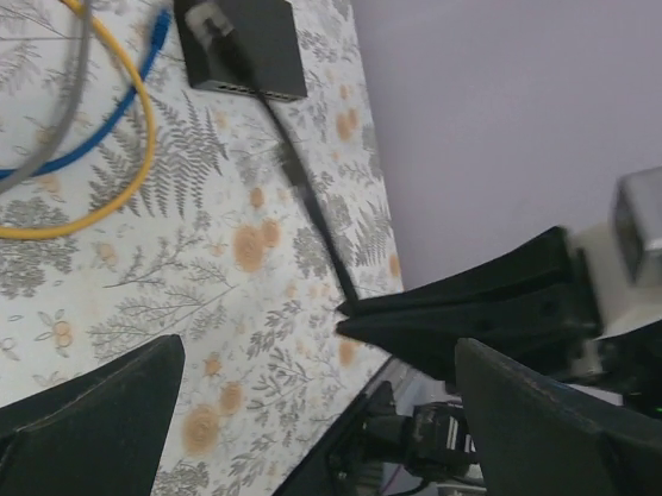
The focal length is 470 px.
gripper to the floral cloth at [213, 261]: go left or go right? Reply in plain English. Left, I think.
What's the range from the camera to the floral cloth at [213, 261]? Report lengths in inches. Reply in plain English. Maybe 16.1 inches.
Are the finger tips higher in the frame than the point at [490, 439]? Yes.
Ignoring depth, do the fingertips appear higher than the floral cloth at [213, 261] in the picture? No.
